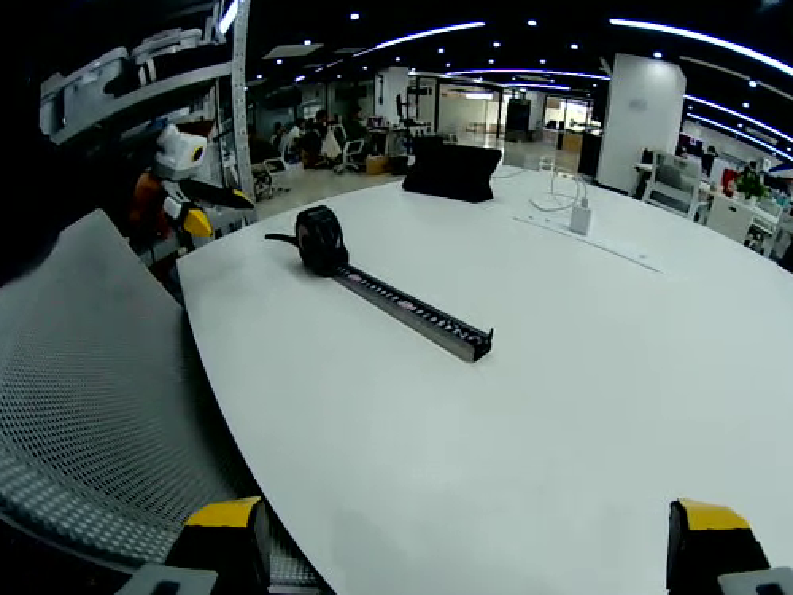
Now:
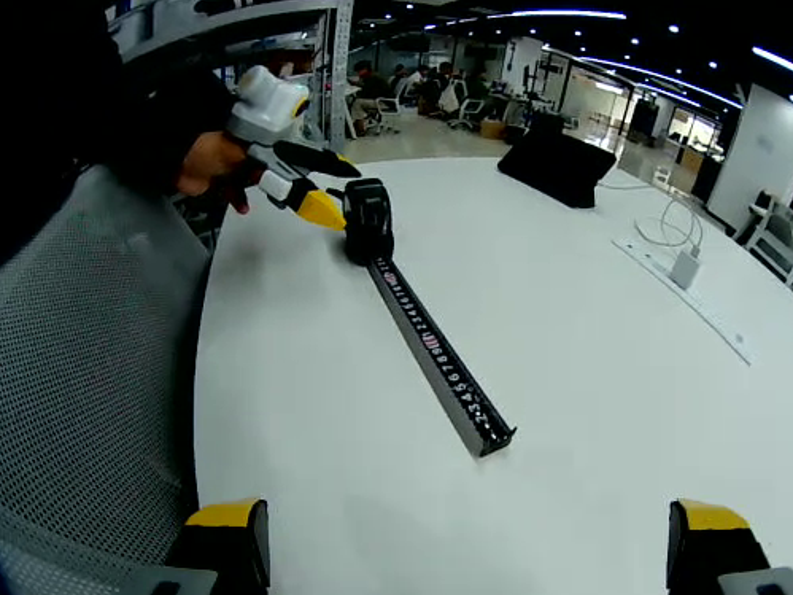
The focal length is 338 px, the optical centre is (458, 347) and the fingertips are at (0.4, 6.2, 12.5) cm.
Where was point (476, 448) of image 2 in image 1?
[468, 355]
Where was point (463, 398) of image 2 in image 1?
[446, 328]
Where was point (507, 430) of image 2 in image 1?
[486, 335]
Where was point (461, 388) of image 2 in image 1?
[442, 324]
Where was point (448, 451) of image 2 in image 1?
[447, 365]
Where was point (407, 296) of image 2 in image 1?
[374, 284]
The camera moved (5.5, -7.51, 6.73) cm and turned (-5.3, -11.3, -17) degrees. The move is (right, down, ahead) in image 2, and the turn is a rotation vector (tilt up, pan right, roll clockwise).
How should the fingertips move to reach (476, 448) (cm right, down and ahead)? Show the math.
In image 1: (468, 355)
Lens distortion: small
Without the rotation = (468, 355) rotated by (5.3, 11.3, 17) degrees = (537, 337)
Parallax in y = 337 - 448 = -111 px
Pixels from centre = 337 - 347 = -10 px
Depth = (focal length * move down - pixels from centre * move ahead) / parallax = (338 * (-7.51) - (-10) * 6.73) / (-111) = (-2538.38 - (-67.3)) / (-111) = -2471.08 / (-111) = 22.3 cm
Right of the camera = (x - centre x) * depth / focal length = (476 - 458) * 22.3 / 338 = 1.2 cm
Down from the camera = (y - centre y) * depth / focal length = (448 - 347) * 22.3 / 338 = 6.7 cm
From the fingertips = (right, down, depth) - fingertips = (1.2, 6.7, 22.3) - (0.4, 6.2, 12.5) = (0.8, 0.5, 9.8) cm
Between the fingers? no
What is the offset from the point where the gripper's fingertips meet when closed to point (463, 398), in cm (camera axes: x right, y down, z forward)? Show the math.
In image 1: (446, 328)
Lens distortion: small
Without the rotation = (446, 328) rotated by (5.3, 11.3, 17) degrees = (523, 303)
Parallax in y = 303 - 398 = -95 px
Pixels from centre = 303 - 347 = -44 px
Depth = (focal length * move down - pixels from centre * move ahead) / parallax = (338 * (-7.51) - (-44) * 6.73) / (-95) = (-2538.38 - (-296.12)) / (-95) = -2242.26 / (-95) = 23.6 cm
Right of the camera = (x - centre x) * depth / focal length = (463 - 458) * 23.6 / 338 = 0.3 cm
Down from the camera = (y - centre y) * depth / focal length = (398 - 347) * 23.6 / 338 = 3.6 cm
From the fingertips = (right, down, depth) - fingertips = (0.3, 3.6, 23.6) - (0.4, 6.2, 12.5) = (-0.1, -2.6, 11.1) cm
Between the fingers? no
